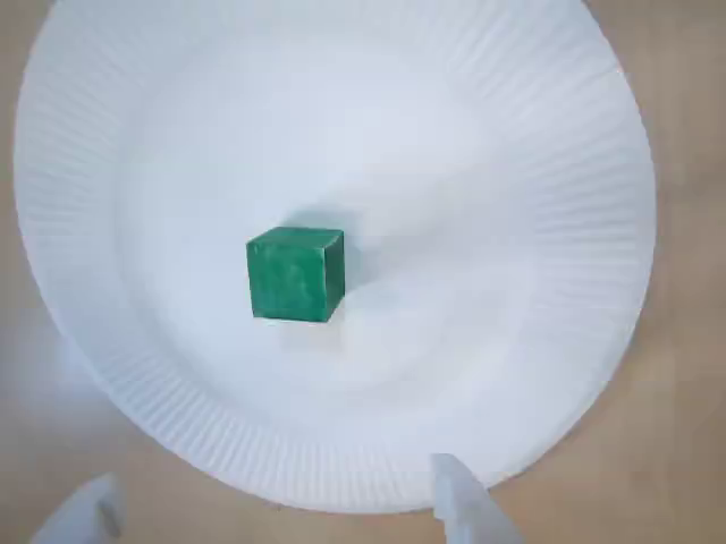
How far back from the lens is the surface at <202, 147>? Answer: About 119 millimeters from the camera.
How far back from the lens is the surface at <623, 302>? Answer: About 115 millimeters from the camera.
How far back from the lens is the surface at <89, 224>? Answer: About 130 millimeters from the camera.
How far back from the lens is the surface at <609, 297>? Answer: About 115 millimeters from the camera.
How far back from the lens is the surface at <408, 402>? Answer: About 146 millimeters from the camera.
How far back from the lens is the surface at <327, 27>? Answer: About 103 millimeters from the camera.
